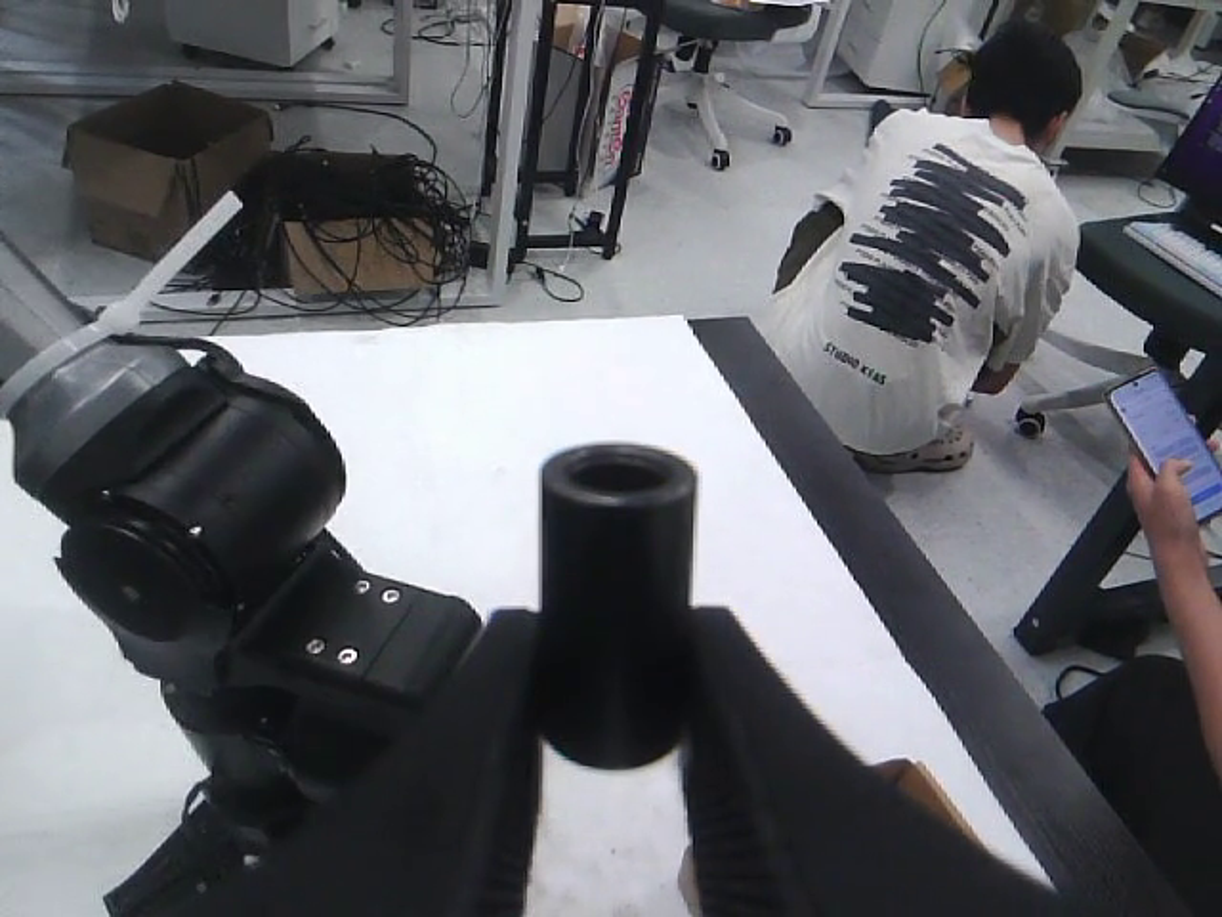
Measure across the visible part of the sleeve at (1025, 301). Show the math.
True span ≈ 29.4 cm
Edges: (987, 365), (1075, 221)
Span in the image = sqrt((1075 - 987)^2 + (365 - 221)^2) = 169 px
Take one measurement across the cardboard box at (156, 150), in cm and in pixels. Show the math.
True span ≈ 38.9 cm
Edges: (88, 216), (215, 95)
Span in the image = sqrt((215 - 88)^2 + (216 - 95)^2) = 175 px
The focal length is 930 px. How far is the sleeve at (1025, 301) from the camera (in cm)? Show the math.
Depth = focal length * true span / span in the image = 930 * 29.4 / 169 = 161.8 cm
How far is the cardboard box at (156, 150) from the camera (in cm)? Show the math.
Depth = focal length * true span / span in the image = 930 * 38.9 / 175 = 206.7 cm
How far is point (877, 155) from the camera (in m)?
1.66
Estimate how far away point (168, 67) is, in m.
2.83
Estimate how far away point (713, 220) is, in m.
2.64
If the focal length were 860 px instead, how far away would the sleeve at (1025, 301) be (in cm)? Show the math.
Depth = focal length * true span / span in the image = 860 * 29.4 / 169 = 149.6 cm
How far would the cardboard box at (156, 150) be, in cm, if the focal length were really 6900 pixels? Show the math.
Depth = focal length * true span / span in the image = 6900 * 38.9 / 175 = 1533.8 cm
